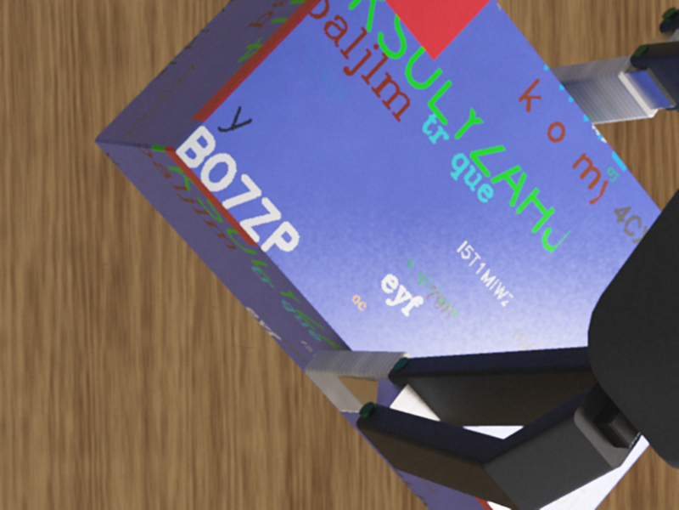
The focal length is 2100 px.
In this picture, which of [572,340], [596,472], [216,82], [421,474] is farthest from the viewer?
[572,340]

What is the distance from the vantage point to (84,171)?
1844 millimetres

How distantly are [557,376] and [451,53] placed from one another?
11.8 cm

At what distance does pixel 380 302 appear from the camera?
55.4 centimetres

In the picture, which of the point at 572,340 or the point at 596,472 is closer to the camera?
the point at 596,472

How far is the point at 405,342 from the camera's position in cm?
55.9

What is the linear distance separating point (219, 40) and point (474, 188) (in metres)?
0.080

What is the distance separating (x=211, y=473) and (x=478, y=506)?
4.225ft

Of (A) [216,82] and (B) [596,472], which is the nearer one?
(B) [596,472]

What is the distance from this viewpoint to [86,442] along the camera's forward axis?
1858 mm

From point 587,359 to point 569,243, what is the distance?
0.384 feet

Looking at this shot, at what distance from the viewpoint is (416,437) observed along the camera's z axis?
0.492m

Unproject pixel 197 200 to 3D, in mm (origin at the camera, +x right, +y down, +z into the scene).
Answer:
(-37, -14, 546)

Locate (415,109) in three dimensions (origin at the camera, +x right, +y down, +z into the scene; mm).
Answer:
(20, -38, 554)

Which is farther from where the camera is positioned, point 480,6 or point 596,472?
point 480,6

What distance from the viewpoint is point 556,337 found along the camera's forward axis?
58.0 centimetres

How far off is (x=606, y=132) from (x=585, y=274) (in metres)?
1.276

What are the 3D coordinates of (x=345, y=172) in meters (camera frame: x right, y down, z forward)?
(0.002, -0.021, 0.546)

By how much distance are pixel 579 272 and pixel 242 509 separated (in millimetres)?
1308

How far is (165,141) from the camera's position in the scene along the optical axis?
53.3 centimetres

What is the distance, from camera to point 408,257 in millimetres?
557

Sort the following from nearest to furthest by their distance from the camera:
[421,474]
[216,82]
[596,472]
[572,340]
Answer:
1. [596,472]
2. [421,474]
3. [216,82]
4. [572,340]

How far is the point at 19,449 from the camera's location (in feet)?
6.097
